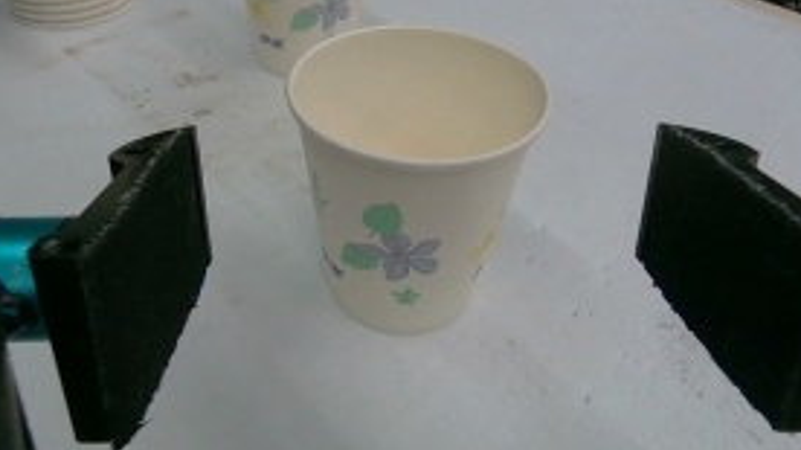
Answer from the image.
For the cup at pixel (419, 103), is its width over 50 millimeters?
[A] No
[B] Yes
[B] Yes
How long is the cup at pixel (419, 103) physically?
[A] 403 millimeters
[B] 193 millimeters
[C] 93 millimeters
[C] 93 millimeters
